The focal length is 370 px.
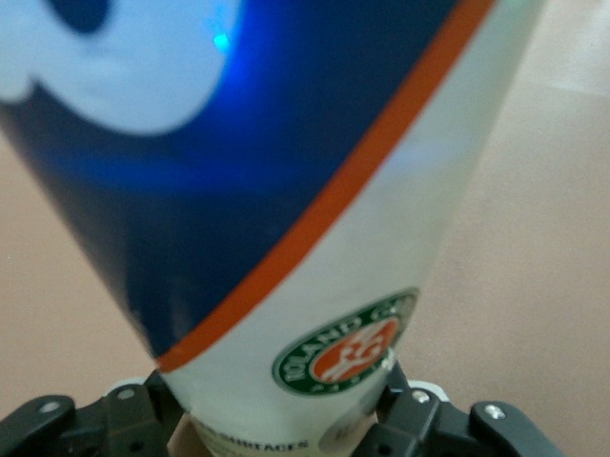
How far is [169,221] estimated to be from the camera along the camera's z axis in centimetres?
6.7

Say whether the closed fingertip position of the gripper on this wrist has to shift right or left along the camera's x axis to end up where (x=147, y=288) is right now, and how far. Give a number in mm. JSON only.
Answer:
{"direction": "left", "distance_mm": 24}

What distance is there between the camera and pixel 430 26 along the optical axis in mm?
65

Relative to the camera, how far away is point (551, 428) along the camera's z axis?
16.0 centimetres

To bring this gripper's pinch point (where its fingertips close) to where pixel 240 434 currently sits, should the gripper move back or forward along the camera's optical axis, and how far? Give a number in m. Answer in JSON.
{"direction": "back", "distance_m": 0.064}

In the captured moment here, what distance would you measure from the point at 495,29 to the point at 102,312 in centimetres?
23.1

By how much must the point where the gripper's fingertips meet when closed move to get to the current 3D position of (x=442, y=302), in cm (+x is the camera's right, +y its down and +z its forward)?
(8.5, -2.4, 4.0)

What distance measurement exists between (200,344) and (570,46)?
596mm

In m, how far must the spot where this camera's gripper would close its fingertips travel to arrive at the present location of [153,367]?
0.064

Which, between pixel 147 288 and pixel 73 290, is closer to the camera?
pixel 147 288

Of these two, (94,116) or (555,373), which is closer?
(94,116)

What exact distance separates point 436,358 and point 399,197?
0.135 m

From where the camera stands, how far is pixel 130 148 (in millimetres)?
62

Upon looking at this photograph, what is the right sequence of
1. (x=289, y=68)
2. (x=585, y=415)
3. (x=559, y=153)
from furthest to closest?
(x=559, y=153) > (x=585, y=415) > (x=289, y=68)

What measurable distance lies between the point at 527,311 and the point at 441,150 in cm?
12.0

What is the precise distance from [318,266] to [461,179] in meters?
0.224

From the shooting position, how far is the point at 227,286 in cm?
7.3

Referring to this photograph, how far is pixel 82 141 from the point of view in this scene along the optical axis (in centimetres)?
6.3

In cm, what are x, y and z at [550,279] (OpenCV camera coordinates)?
(14.3, 2.8, 21.6)

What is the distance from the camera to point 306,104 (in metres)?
0.061

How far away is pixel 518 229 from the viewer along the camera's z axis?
0.244 metres

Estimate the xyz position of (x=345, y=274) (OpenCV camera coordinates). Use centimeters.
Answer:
(0.8, 0.8, 7.5)

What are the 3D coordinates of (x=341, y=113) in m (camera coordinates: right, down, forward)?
(0.006, -0.020, 0.063)

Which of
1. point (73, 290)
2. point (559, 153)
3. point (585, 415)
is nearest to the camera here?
point (585, 415)

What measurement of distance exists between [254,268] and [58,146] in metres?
0.041

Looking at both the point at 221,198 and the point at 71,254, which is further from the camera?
the point at 71,254

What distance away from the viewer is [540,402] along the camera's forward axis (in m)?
0.168
